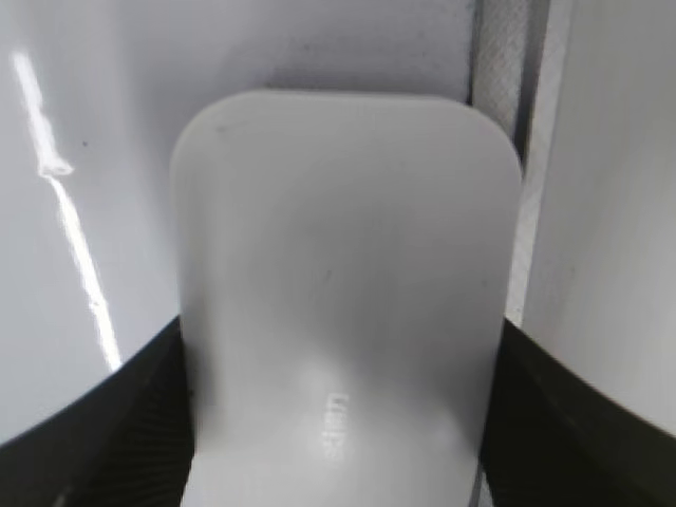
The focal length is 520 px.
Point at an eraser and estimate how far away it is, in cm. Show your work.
Position in the image: (349, 265)
Edge pixels: (181, 298), (505, 298)
Size in the image = 505 - 181 = 324 px
Actual size ≈ 6.0 cm
Distance = focal length * actual size / size in the image = 520 * 6.0 / 324 = 9.6 cm
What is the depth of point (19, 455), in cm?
6.7
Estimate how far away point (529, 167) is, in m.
0.120
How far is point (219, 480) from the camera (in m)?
0.107
